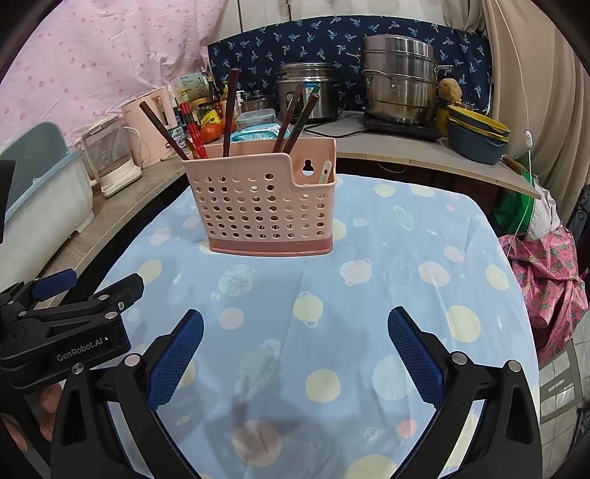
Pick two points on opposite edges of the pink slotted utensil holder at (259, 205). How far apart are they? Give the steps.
Real span ≈ 16.1 cm
Opposite edges: (258, 140), (265, 256)
Apparent span = √((265 − 258)² + (256 − 140)²) = 116 px
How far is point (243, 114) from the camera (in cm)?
81.8
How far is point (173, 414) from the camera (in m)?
0.163
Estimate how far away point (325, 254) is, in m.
0.315
